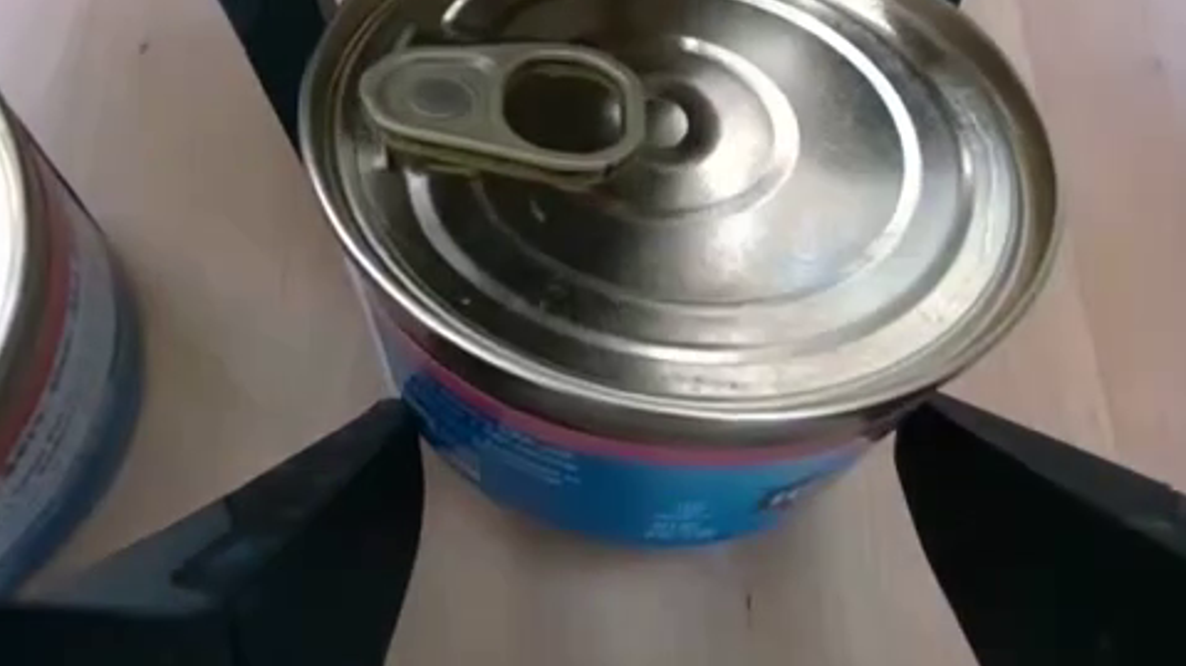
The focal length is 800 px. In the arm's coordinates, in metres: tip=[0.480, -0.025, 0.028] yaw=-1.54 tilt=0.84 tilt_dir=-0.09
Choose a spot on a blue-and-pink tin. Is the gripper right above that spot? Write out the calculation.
Blue-and-pink tin: at (682, 229)
Going straight down, the gripper lands at: (651, 439)
Error right in the image: about -0.003 m
Error up in the image: about 0.015 m
Image right, in the arm's axes = (cos(yaw), sin(yaw)) = (cos(-1.54), sin(-1.54)) = (0.031, -1.000)
Image up, in the arm's axes = (-sin(yaw), cos(yaw)) = (1.000, 0.031)
Move = error right * image right + error up * image up = -0.003 * (0.031, -1.000) + 0.015 * (1.000, 0.031) = (0.015, 0.003) m
Goal = tip + move = (0.480, -0.025) + (0.015, 0.003) = (0.495, -0.022) m
Distance to move = sqrt(0.015^2 + 0.003^2) = 0.015 m
Lined up (within 0.02 m)? 0.015 < 0.02, so yes
